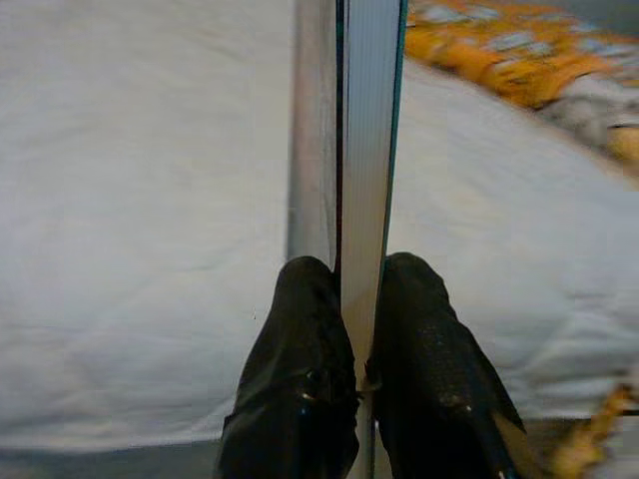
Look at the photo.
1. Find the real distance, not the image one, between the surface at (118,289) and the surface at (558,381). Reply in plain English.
I'd say 42.1 cm.
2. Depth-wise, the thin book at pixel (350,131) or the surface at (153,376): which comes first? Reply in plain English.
The thin book at pixel (350,131) is nearer.
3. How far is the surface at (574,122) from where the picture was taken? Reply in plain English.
I'd say 64.0 cm.
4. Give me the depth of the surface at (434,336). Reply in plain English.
Looks like 6.6 cm.
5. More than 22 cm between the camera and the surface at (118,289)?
Yes.
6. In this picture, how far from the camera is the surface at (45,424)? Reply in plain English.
Estimated at 29.8 cm.
